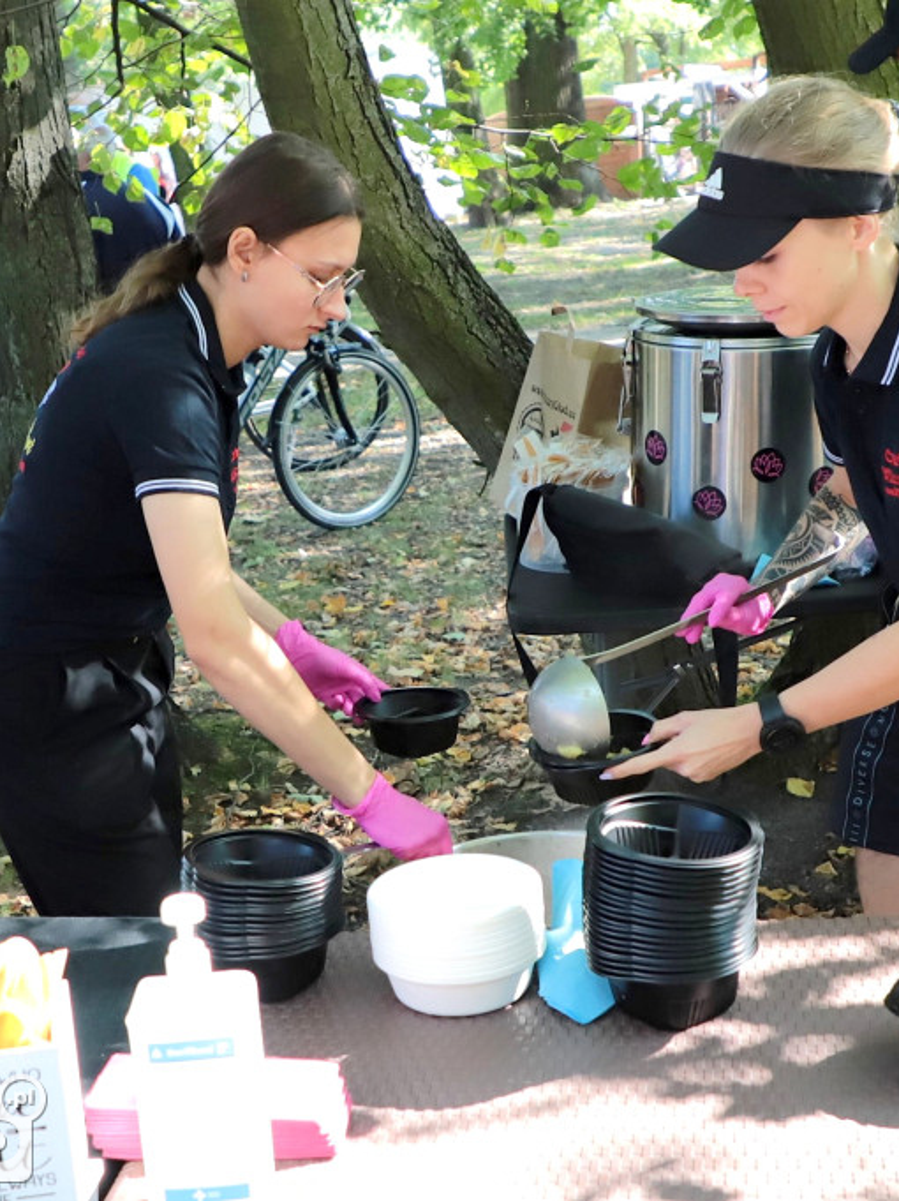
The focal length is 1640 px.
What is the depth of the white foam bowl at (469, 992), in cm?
179.3
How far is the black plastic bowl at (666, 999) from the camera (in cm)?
174.3
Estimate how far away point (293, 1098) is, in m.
1.535
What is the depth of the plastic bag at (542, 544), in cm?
360.9
